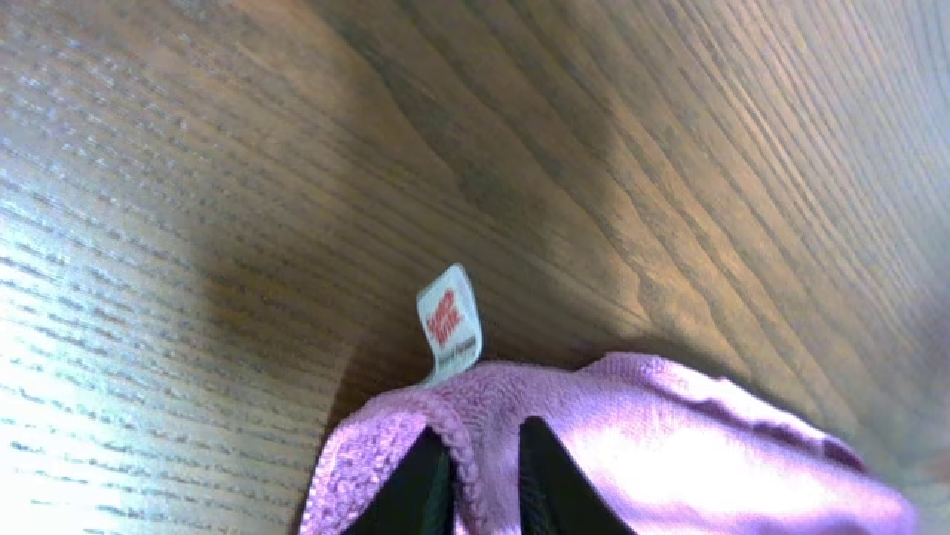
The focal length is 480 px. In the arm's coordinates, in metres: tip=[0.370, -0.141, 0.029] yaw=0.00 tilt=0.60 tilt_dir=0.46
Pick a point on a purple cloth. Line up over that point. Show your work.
Purple cloth: pixel (704, 462)
Going straight down, the gripper lands at: (397, 369)
Error right in the picture ≈ 0.115 m
Error up in the picture ≈ -0.056 m
Picture right, in the arm's axes = (cos(yaw), sin(yaw)) = (cos(0.00), sin(0.00)) = (1.000, 0.000)
Picture up, in the arm's axes = (-sin(yaw), cos(yaw)) = (0.000, 1.000)
Move = error right × picture right + error up × picture up = 0.115 × (1.000, 0.000) + (-0.056) × (0.000, 1.000) = (0.115, -0.056) m
Target = tip + move = (0.370, -0.141) + (0.115, -0.056) = (0.485, -0.197) m
Length of the move = √(0.115² + (-0.056)²) = 0.128 m
Lined up already (within 0.02 m)? 0.128 ≥ 0.02, so no
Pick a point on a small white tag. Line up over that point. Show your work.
Small white tag: pixel (447, 306)
Going straight down, the gripper lands at: (397, 369)
Error right in the picture ≈ 0.013 m
Error up in the picture ≈ 0.016 m
Picture right, in the arm's axes = (cos(yaw), sin(yaw)) = (cos(0.00), sin(0.00)) = (1.000, 0.000)
Picture up, in the arm's axes = (-sin(yaw), cos(yaw)) = (0.000, 1.000)
Move = error right × picture right + error up × picture up = 0.013 × (1.000, 0.000) + 0.016 × (0.000, 1.000) = (0.013, 0.016) m
Target = tip + move = (0.370, -0.141) + (0.013, 0.016) = (0.383, -0.125) m
Length of the move = √(0.013² + 0.016²) = 0.021 m
Lined up already (within 0.02 m)? 0.021 ≥ 0.02, so no
